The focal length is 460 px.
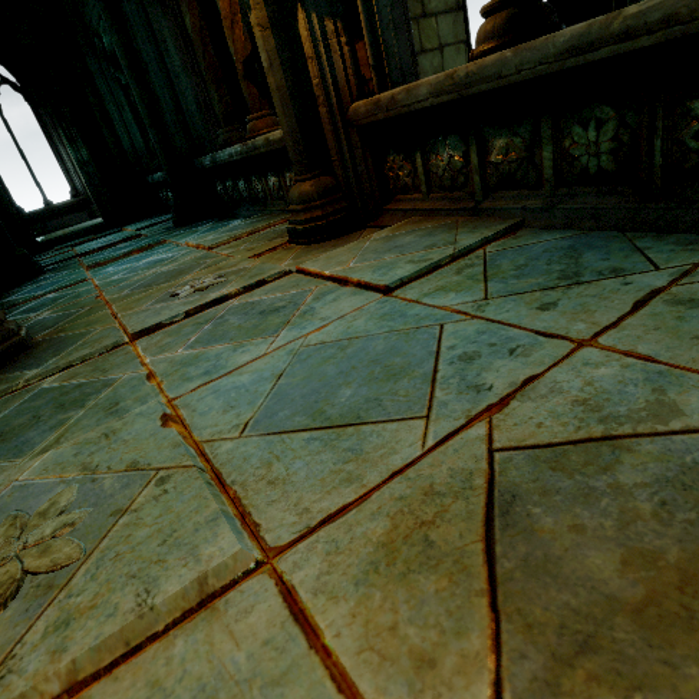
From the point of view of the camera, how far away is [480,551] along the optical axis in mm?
795

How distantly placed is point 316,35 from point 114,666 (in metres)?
3.34

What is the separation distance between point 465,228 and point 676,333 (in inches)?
56.5

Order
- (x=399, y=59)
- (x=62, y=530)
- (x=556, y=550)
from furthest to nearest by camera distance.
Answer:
(x=399, y=59) > (x=62, y=530) > (x=556, y=550)

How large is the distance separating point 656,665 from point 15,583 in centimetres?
114

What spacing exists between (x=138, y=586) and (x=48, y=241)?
10719 mm

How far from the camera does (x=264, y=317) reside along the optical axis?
2.16m

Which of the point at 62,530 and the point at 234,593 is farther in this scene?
the point at 62,530

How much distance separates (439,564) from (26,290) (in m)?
5.48

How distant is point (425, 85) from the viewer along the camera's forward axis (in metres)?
2.48

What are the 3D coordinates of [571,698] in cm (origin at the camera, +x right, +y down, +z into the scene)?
(28, 44, 58)

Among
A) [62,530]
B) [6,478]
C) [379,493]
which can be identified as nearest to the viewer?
[379,493]

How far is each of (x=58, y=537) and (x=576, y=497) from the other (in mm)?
1113

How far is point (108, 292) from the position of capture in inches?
146

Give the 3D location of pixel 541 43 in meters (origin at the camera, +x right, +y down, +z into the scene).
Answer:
(0.78, -1.24, 1.91)

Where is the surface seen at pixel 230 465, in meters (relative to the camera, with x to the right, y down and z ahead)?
(-0.31, 0.31, 1.19)

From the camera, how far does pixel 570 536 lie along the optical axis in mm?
781

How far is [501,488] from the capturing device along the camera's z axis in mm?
907

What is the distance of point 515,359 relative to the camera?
1306mm

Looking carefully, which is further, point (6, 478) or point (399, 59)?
point (399, 59)

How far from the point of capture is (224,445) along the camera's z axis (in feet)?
4.20

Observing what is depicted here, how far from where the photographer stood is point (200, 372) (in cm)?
178

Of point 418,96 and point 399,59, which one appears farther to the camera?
point 399,59
